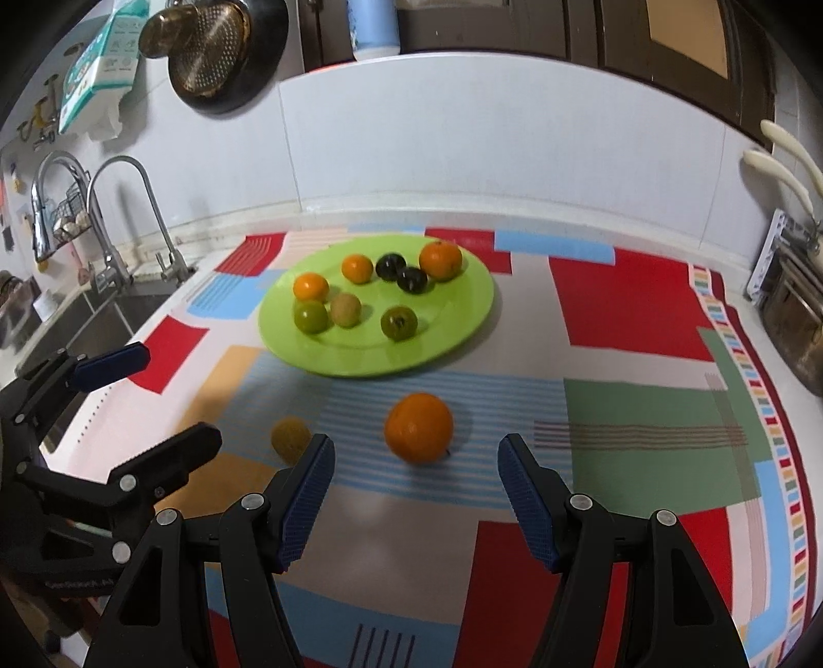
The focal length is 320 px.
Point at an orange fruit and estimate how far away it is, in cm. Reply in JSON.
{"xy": [418, 427], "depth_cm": 16.1}
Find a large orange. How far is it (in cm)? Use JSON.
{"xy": [441, 258], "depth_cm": 28.1}
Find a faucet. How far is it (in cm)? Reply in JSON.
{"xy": [178, 270], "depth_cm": 40.6}
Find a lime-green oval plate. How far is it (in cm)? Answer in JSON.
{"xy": [452, 309], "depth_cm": 26.6}
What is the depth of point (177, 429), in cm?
20.1
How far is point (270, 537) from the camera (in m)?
0.063
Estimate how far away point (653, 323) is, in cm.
25.6
